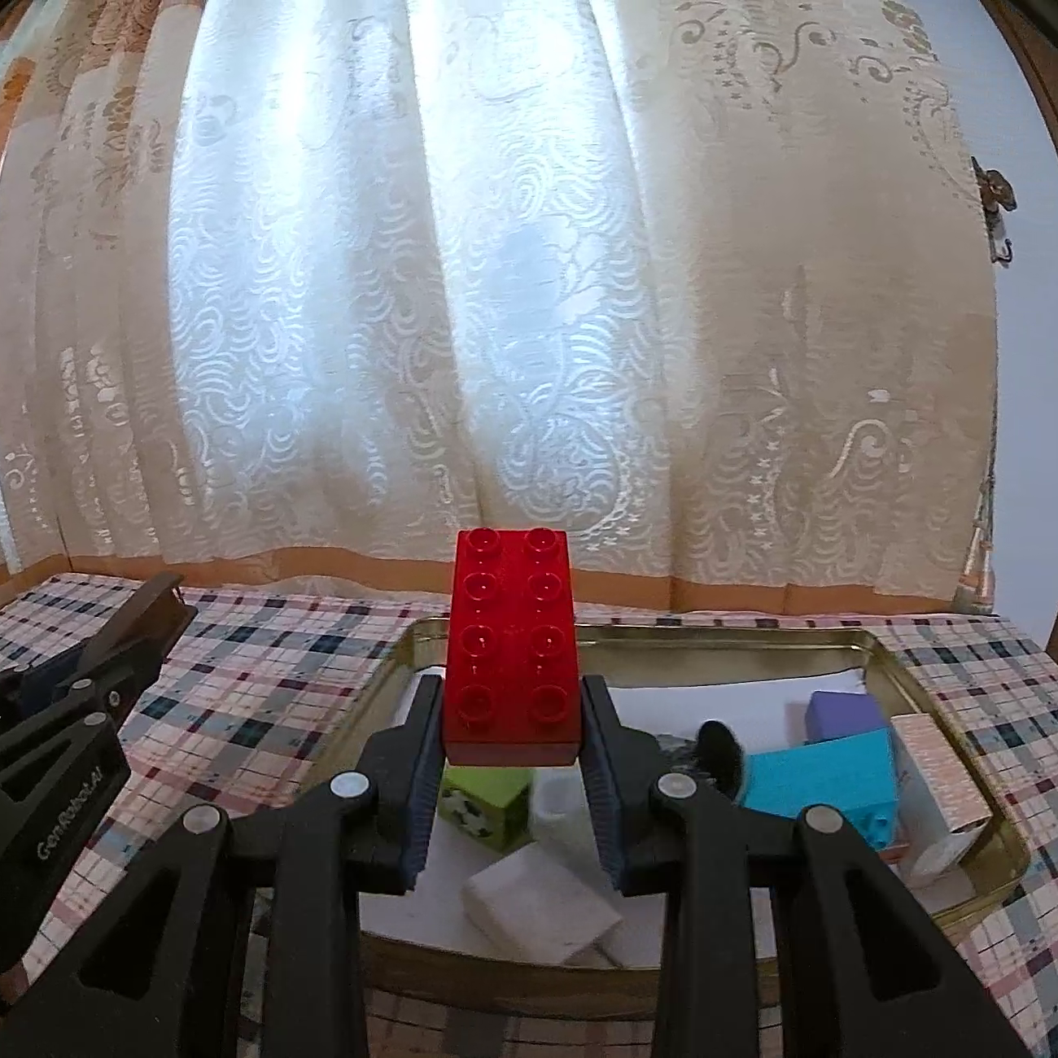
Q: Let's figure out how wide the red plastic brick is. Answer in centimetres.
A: 3.0
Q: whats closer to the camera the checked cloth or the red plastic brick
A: red plastic brick
